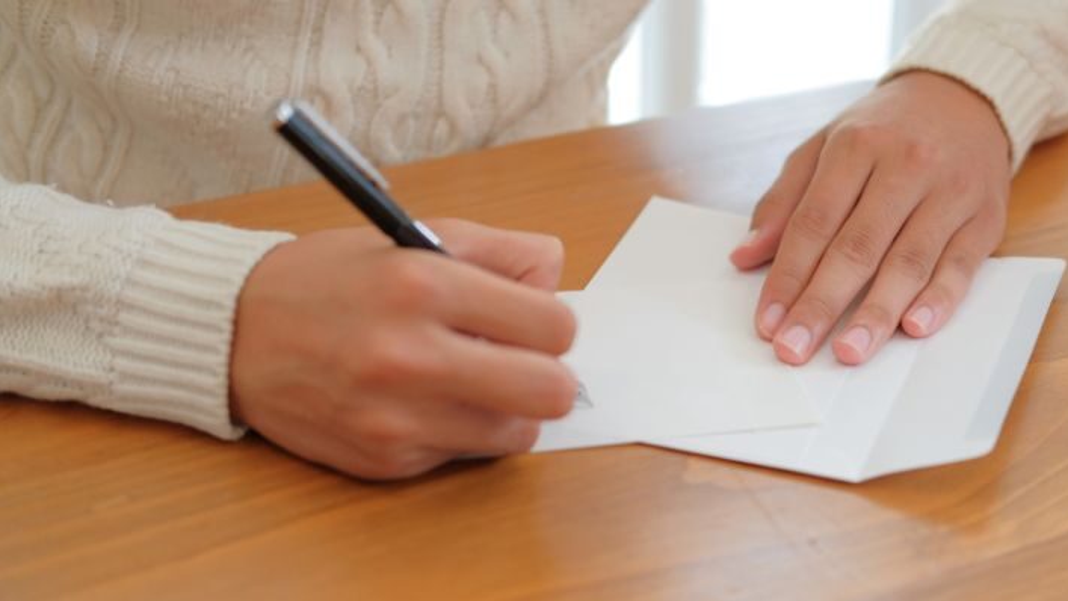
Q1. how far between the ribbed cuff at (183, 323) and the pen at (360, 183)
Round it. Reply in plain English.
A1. Measured point to point, the ribbed cuff at (183, 323) and the pen at (360, 183) are 9 cm apart.

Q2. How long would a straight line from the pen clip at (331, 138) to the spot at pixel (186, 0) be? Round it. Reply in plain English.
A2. In the real scene, the pen clip at (331, 138) and the spot at pixel (186, 0) are separated by 25 cm, point to point.

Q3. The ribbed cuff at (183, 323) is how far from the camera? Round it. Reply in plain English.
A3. The range from the camera to the ribbed cuff at (183, 323) is 66 cm.

